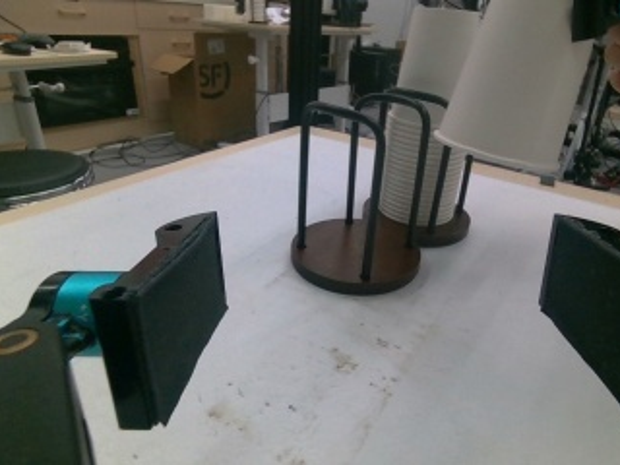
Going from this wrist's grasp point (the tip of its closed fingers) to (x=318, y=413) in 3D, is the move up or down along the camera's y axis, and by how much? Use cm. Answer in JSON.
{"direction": "down", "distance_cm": 8.7}

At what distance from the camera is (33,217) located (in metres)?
0.41

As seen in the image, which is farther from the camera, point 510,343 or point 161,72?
point 161,72

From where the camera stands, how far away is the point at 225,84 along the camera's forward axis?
2656 millimetres

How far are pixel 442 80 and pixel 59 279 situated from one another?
1.071 ft

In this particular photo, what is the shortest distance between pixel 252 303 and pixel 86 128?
8.911 feet

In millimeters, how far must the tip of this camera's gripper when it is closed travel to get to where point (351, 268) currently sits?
213

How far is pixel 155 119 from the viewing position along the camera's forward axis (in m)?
2.90

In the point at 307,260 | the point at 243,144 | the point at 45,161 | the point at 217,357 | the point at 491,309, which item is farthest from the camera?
the point at 45,161

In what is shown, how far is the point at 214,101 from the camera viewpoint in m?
2.65

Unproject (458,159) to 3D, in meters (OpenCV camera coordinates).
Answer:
(0.133, -0.065, 0.367)

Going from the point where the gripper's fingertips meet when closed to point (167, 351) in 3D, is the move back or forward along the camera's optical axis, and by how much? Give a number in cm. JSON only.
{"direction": "back", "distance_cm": 3.7}

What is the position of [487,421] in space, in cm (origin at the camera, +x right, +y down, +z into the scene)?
(9.4, 10.0, 21.4)

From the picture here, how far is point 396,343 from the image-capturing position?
0.27 metres

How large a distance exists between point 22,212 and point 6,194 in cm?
72.9

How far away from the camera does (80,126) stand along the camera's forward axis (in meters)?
2.57

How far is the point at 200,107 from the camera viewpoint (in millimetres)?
2615

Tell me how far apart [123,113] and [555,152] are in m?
2.95

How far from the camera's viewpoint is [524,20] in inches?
7.70

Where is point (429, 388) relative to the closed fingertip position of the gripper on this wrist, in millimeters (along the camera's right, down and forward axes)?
(49, 81, 121)

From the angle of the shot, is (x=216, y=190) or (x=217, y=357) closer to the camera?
(x=217, y=357)

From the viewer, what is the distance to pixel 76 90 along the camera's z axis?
252.2 cm

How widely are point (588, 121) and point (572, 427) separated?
5.822 ft

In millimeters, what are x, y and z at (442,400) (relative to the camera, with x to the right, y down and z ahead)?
(73, 93, 226)

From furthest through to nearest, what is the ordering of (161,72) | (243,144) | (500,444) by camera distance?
(161,72) → (243,144) → (500,444)

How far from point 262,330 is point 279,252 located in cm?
10.0

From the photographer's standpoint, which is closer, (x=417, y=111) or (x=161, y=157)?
(x=417, y=111)
